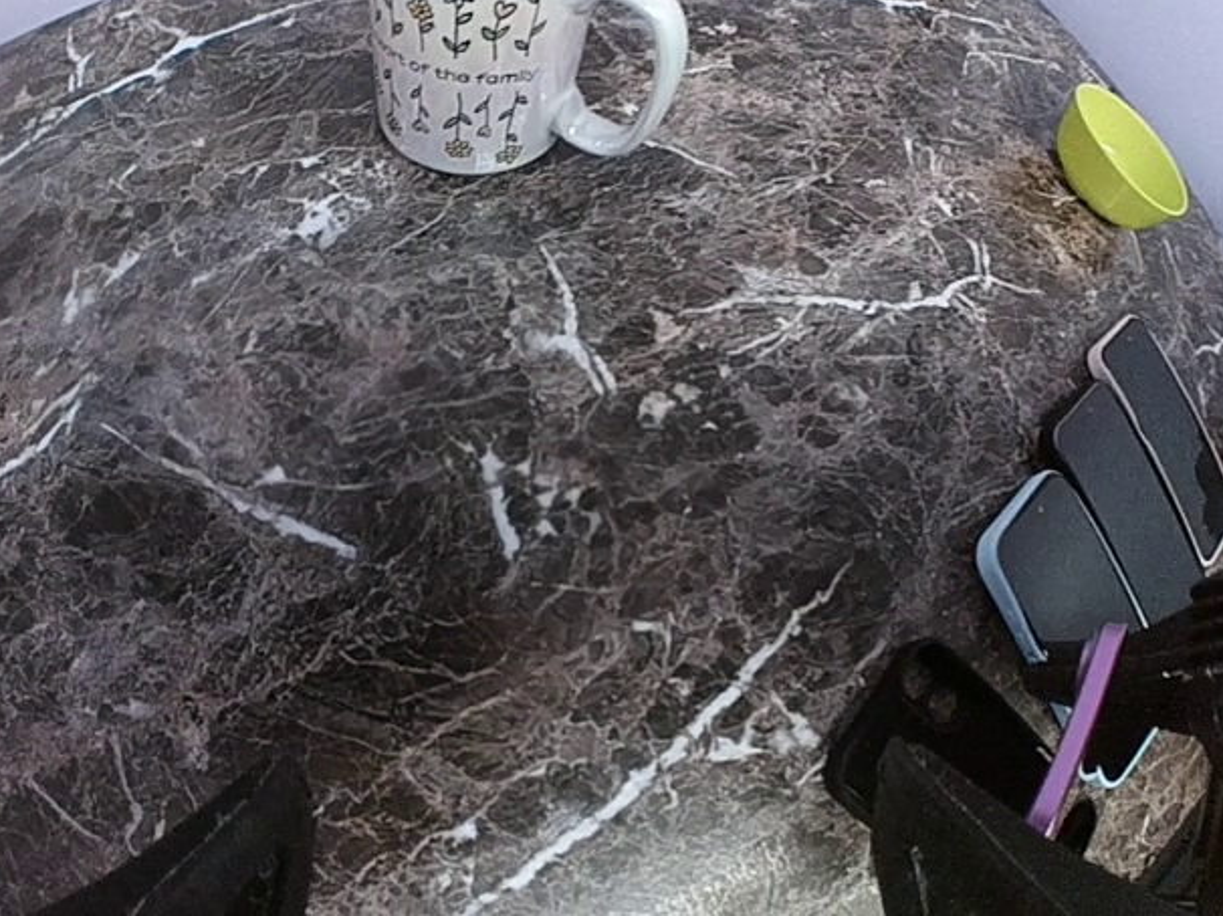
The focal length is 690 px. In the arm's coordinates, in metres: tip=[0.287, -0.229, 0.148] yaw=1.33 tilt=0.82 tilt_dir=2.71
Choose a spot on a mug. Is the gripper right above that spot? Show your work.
Mug: pixel (477, 27)
Where the gripper would land: (515, 747)
Offset right in the image ≈ -0.026 m
Offset up in the image ≈ 0.219 m
Image right, in the arm's axes = (cos(yaw), sin(yaw)) = (cos(1.33), sin(1.33)) = (0.238, 0.971)
Image up, in the arm's axes = (-sin(yaw), cos(yaw)) = (-0.971, 0.238)
Move = offset right × image right + offset up × image up = -0.026 × (0.238, 0.971) + 0.219 × (-0.971, 0.238) = (-0.219, 0.027) m
Target = tip + move = (0.287, -0.229) + (-0.219, 0.027) = (0.068, -0.202) m
Distance to move = √((-0.219)² + 0.027²) = 0.221 m
Lined up (within 0.02 m)? 0.221 ≥ 0.02, so no
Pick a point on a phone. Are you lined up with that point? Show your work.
Phone: pixel (1127, 360)
Where the gripper would land: (515, 747)
Offset right in the image ≈ 0.342 m
Offset up in the image ≈ 0.167 m
Image right, in the arm's axes = (cos(yaw), sin(yaw)) = (cos(1.33), sin(1.33)) = (0.238, 0.971)
Image up, in the arm's axes = (-sin(yaw), cos(yaw)) = (-0.971, 0.238)
Move = offset right × image right + offset up × image up = 0.342 × (0.238, 0.971) + 0.167 × (-0.971, 0.238) = (-0.081, 0.372) m
Target = tip + move = (0.287, -0.229) + (-0.081, 0.372) = (0.206, 0.143) m
Distance to move = √((-0.081)² + 0.372²) = 0.381 m
Lined up (within 0.02 m)? 0.381 ≥ 0.02, so no
